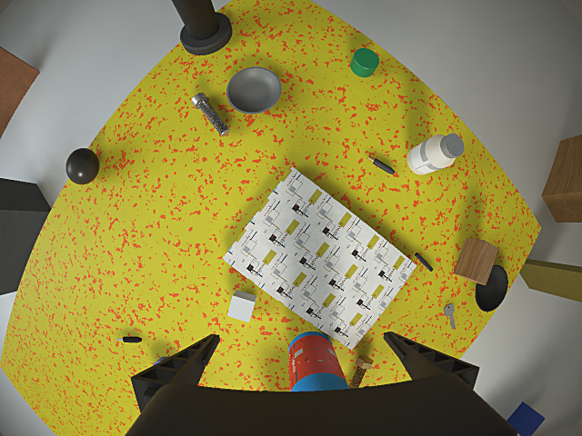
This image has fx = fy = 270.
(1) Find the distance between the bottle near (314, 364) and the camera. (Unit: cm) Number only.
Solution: 27.4
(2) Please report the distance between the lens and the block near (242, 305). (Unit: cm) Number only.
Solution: 34.1
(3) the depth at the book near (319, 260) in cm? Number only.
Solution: 35.9
